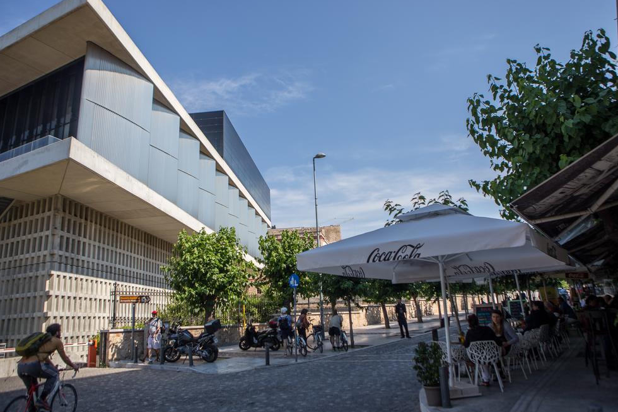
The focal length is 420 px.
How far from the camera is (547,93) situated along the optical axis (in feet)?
20.6

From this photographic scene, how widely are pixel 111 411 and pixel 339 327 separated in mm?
11464

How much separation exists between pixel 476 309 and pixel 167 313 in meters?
14.3

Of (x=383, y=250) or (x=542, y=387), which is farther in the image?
(x=542, y=387)

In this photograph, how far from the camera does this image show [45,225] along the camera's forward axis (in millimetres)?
18412

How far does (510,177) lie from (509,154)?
1.33ft

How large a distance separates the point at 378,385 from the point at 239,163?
2338 inches

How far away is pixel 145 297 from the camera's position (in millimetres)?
15341

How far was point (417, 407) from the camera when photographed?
6.43 m

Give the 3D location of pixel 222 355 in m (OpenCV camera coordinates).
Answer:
(-3.42, 5.89, 16.64)

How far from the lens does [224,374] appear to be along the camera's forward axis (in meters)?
11.9

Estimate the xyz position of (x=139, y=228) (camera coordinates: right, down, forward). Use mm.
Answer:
(-10041, 1344, 24952)

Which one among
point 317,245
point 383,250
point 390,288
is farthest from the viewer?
point 317,245

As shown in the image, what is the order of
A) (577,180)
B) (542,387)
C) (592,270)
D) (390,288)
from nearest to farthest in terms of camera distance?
(577,180), (542,387), (592,270), (390,288)

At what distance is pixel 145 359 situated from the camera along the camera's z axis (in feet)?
49.6

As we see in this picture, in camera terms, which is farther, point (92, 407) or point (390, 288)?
point (390, 288)

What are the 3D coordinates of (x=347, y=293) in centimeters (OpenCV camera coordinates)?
(176, 395, 1918)

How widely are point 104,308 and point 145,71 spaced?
41.0 ft

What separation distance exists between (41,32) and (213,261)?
1268 cm

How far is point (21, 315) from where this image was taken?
17.3 meters

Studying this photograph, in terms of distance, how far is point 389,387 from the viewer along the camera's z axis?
838 centimetres

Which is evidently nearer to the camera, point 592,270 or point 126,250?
point 592,270

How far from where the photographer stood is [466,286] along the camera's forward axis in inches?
938
